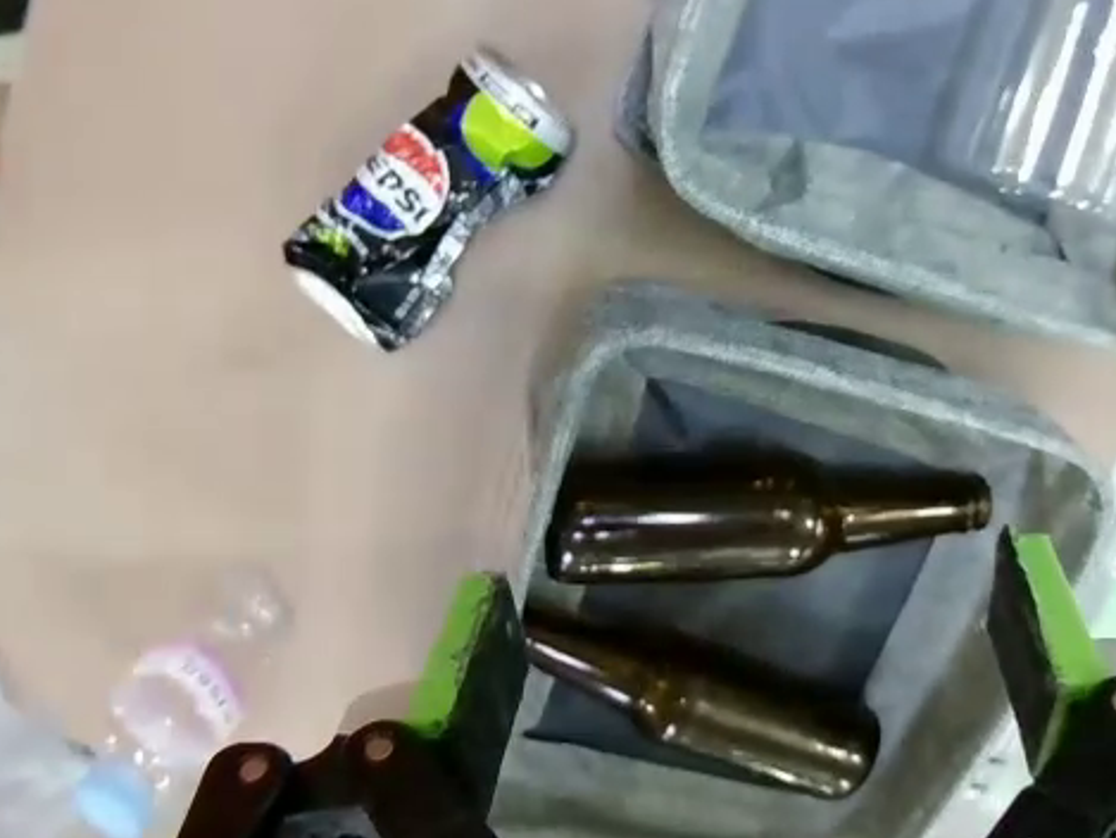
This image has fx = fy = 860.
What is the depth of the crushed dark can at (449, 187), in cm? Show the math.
Physical size ≈ 12.0 cm
Endpoints: (329, 310), (544, 91)
Apparent size = √((544 − 329)² + (310 − 91)²) = 307 px
Depth = focal length × physical size / apparent size = 860 × 12.0 / 307 = 33.6 cm
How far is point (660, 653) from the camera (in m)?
0.381
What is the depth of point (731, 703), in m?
0.369
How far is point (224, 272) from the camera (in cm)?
38.2
